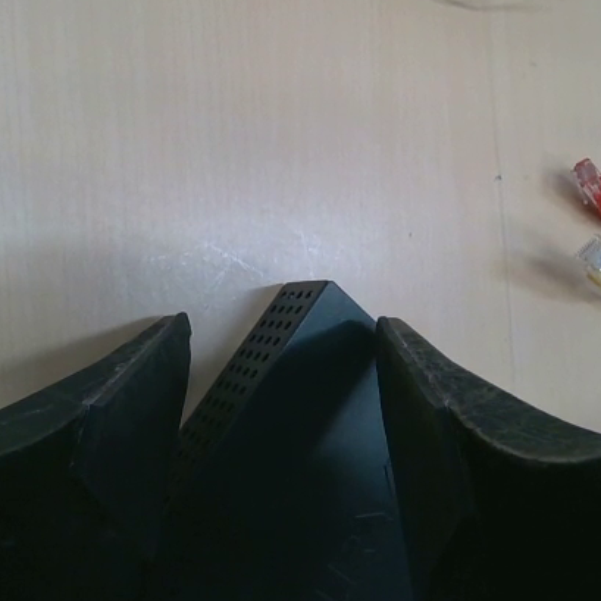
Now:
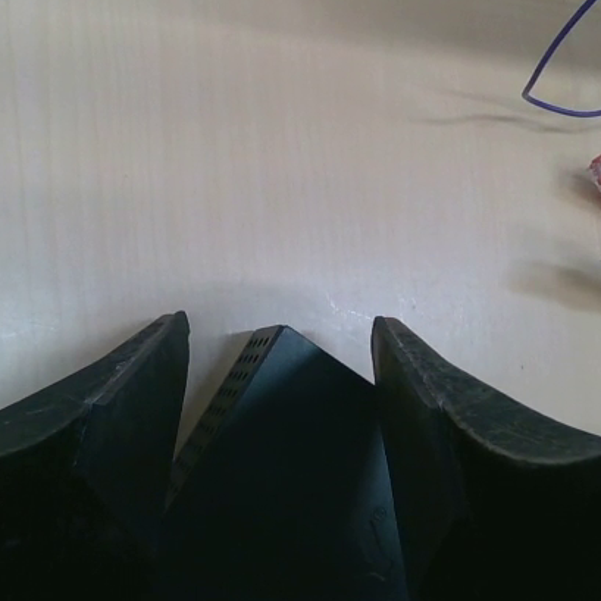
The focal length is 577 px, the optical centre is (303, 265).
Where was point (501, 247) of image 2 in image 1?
[398, 115]
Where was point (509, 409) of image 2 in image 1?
on the gripper
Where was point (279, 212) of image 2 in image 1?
[164, 49]
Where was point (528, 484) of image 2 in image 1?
on the gripper
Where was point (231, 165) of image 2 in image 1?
out of view
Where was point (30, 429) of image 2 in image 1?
on the gripper
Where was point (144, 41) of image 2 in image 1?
out of view
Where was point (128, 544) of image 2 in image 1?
on the gripper
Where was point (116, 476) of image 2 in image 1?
on the gripper
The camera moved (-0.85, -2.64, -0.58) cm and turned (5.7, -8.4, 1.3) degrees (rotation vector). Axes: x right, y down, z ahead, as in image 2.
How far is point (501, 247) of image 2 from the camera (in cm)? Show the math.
Match in image 1: (398, 115)
Lens distortion: small
With the camera's turn undone = (398, 115) rotated by (-5.7, 8.4, -1.3) degrees = (482, 168)
Parallax in y = 168 - 247 = -79 px
Pixels from centre = 168 - 265 = -97 px
Depth = (focal length · move down - pixels from centre · move ahead) / parallax = (577 · (-2.64) - (-97) · (-0.58)) / (-79) = (-1523.28 - 56.26) / (-79) = -1579.54 / (-79) = 20.0 cm
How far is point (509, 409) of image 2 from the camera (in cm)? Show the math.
Match in image 1: it moves with the camera, so can't triangulate
Depth by eye ≈ 8.5 cm
